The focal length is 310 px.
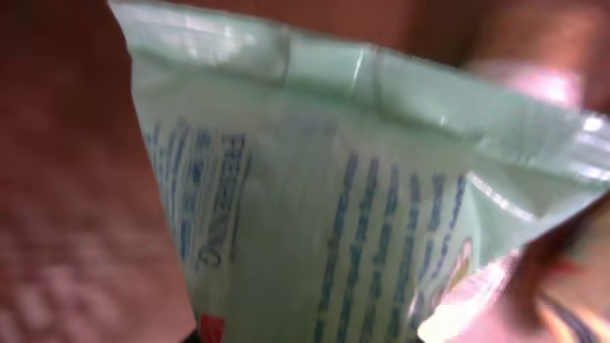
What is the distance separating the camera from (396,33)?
0.180 metres

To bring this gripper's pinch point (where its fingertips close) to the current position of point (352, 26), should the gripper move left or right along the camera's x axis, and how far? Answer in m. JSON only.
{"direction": "right", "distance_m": 0.027}

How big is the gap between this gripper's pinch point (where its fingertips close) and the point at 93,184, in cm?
16.2

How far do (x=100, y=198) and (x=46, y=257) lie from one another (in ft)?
0.182

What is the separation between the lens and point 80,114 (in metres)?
0.179

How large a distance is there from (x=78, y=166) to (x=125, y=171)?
1.08 inches

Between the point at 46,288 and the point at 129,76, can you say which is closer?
the point at 129,76

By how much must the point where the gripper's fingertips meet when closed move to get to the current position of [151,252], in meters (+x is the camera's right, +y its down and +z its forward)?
(-0.101, 0.018, 0.105)

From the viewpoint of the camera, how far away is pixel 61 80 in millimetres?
174

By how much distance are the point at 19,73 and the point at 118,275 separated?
0.133 metres

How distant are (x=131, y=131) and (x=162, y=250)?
0.078 metres

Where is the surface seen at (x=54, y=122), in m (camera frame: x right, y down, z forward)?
(-0.147, -0.029, 0.179)

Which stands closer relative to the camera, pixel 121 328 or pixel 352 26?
pixel 352 26

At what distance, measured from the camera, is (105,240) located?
19.7 cm

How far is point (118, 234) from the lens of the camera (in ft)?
0.645

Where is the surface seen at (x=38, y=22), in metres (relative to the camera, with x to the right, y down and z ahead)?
(-0.146, -0.082, 0.167)

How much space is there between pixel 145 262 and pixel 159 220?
32 mm

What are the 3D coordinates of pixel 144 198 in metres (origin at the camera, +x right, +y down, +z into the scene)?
(-0.102, 0.016, 0.192)

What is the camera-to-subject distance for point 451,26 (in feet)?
0.594

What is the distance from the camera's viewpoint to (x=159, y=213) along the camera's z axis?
0.195 metres

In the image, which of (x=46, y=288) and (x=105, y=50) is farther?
(x=46, y=288)

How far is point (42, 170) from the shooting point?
18.4 centimetres

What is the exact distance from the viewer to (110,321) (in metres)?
0.210

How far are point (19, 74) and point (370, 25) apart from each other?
7.88 inches

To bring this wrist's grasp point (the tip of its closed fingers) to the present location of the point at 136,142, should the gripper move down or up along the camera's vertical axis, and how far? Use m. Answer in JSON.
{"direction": "up", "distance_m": 0.052}
